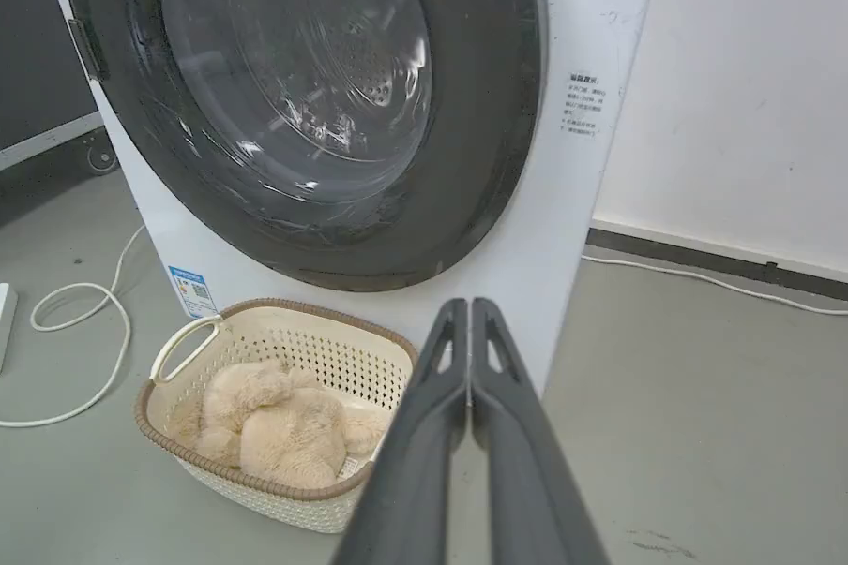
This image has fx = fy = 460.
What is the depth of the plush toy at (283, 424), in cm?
57.4
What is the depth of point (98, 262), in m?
0.96
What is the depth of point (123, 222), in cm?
108.0
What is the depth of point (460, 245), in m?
0.44
